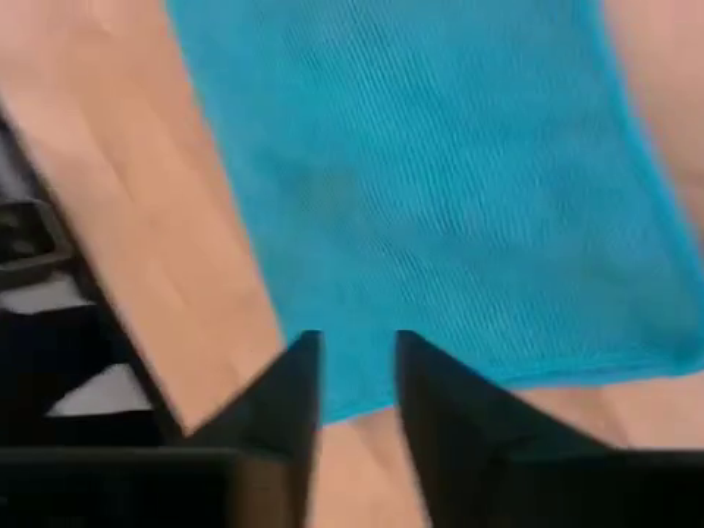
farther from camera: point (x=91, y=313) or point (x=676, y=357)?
Probably point (x=91, y=313).
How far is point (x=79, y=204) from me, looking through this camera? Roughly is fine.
That's 28 cm.
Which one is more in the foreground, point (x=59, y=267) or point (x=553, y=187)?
Point (x=553, y=187) is nearer.
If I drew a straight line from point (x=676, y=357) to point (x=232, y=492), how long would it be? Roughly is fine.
16 cm
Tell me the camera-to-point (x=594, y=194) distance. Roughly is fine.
It's about 16 cm away.
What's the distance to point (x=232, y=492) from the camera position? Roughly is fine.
It's 4 cm away.
